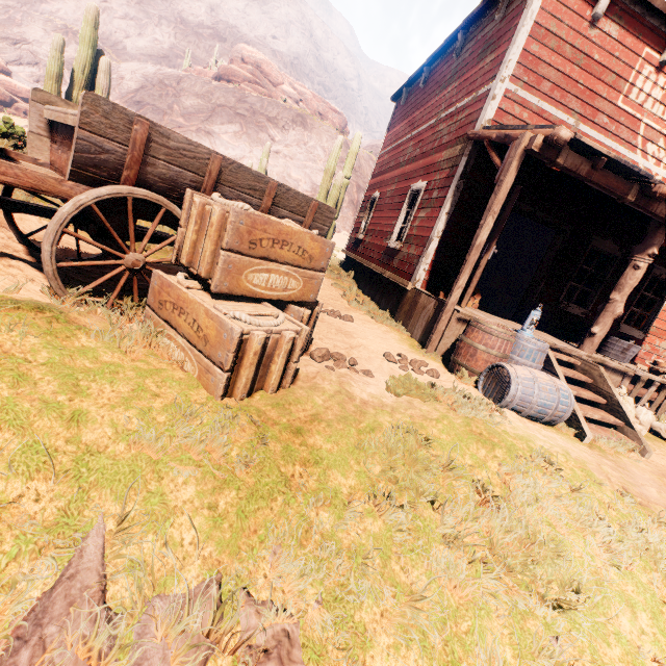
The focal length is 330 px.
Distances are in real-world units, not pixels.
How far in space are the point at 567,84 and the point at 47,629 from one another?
9.49 meters

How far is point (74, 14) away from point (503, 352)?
88186mm

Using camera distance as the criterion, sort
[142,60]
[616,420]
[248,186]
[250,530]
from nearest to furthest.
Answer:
1. [250,530]
2. [248,186]
3. [616,420]
4. [142,60]

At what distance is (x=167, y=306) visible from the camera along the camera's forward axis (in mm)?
2381

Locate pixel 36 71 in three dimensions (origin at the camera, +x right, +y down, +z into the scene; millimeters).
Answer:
(-37591, -33230, 42281)

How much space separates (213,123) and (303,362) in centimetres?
3843

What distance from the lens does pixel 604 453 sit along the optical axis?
4.19 metres

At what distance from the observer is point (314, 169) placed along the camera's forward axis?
109ft

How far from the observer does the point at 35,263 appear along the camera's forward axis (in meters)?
3.19

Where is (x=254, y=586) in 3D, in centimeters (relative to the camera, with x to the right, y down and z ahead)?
(-33, 108, 142)

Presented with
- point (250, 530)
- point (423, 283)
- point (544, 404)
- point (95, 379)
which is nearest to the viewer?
point (250, 530)

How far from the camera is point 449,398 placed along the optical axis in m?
3.76

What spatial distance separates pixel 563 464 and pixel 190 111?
138ft

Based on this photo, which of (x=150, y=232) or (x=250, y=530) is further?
(x=150, y=232)

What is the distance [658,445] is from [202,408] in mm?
7680

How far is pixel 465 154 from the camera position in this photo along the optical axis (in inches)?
259

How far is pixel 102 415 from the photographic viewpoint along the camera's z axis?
5.10 ft

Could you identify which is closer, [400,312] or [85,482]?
[85,482]

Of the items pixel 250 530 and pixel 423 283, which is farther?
pixel 423 283

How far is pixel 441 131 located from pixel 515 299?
30.4 ft

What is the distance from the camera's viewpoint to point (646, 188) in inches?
198

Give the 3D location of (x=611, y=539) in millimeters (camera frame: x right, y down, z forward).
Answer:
(1966, 1459, 2352)

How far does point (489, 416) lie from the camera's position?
11.6 feet
